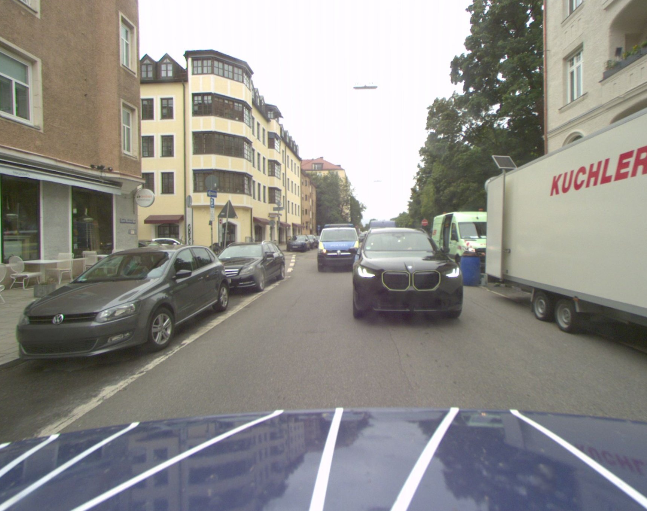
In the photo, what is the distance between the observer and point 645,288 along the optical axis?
137 inches

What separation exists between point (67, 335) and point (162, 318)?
1112mm

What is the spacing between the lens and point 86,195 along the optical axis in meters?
13.2

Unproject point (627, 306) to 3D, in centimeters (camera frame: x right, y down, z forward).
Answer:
(348, 58, 375)

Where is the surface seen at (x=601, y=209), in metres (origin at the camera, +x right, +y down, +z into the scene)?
(3.58, -0.59, 4.16)

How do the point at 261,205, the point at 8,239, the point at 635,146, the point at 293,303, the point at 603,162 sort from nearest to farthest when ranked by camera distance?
1. the point at 635,146
2. the point at 603,162
3. the point at 293,303
4. the point at 8,239
5. the point at 261,205

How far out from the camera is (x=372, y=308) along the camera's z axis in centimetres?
564

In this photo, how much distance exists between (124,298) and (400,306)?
397 centimetres

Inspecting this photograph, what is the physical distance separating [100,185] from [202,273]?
8.76 meters

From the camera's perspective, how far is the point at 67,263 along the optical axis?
1106 cm

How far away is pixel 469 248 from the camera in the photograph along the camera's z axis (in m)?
12.5

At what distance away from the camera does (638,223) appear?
360 cm

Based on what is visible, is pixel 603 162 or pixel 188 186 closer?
pixel 603 162

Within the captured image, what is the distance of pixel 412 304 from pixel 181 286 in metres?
3.66

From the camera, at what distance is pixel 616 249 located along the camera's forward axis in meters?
3.94

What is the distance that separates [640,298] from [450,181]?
28.1 meters

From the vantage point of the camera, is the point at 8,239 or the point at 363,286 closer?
the point at 363,286

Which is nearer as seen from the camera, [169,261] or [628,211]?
[628,211]

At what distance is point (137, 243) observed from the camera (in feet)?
49.9

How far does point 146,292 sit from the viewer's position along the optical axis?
197 inches

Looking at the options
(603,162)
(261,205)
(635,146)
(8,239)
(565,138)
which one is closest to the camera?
(635,146)

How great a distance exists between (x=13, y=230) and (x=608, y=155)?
14235mm

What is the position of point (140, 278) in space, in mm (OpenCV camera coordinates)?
(-3449, 422, 6674)
